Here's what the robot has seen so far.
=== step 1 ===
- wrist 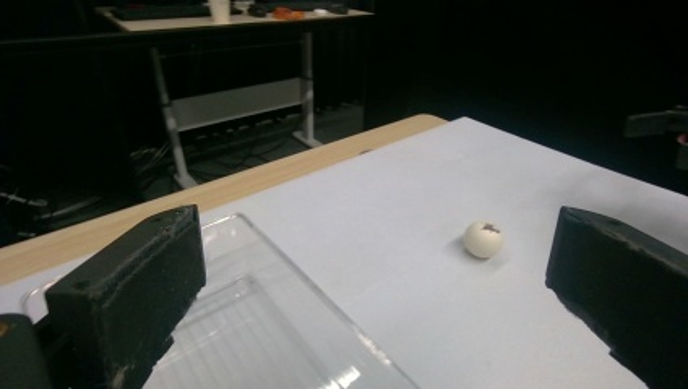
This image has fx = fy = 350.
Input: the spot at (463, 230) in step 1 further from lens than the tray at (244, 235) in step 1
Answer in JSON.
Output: {"estimate": true}
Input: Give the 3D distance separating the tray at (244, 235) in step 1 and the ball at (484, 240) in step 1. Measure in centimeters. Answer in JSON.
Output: {"estimate_cm": 24.1}
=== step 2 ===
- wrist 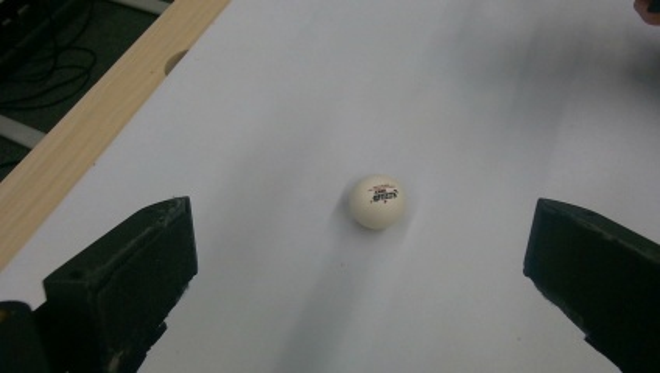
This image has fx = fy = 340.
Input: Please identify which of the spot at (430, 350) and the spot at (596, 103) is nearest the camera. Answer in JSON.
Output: {"estimate": "spot at (430, 350)"}
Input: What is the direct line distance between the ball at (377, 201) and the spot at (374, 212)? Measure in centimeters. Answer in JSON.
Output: {"estimate_cm": 0.8}
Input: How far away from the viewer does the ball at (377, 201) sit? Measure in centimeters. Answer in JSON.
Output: {"estimate_cm": 23.1}
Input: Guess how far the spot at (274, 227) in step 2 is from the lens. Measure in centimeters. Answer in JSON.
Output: {"estimate_cm": 27.0}
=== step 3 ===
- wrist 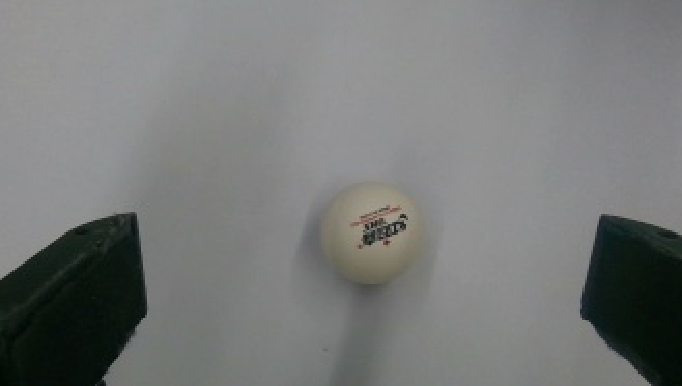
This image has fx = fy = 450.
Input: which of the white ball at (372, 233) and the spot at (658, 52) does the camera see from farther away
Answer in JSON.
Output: {"estimate": "spot at (658, 52)"}
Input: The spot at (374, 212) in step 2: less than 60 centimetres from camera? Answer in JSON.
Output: {"estimate": true}
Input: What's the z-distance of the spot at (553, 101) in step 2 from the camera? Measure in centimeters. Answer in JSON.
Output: {"estimate_cm": 30.4}
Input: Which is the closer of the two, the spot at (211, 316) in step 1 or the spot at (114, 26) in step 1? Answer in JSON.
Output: {"estimate": "spot at (211, 316) in step 1"}
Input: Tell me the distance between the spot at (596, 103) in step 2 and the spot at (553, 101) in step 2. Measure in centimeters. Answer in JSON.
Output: {"estimate_cm": 3.7}
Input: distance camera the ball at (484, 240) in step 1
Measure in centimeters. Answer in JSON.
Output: {"estimate_cm": 36.5}
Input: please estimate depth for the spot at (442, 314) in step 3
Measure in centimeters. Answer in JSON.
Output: {"estimate_cm": 19.0}
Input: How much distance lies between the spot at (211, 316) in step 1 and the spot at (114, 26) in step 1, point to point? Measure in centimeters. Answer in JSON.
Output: {"estimate_cm": 122.1}
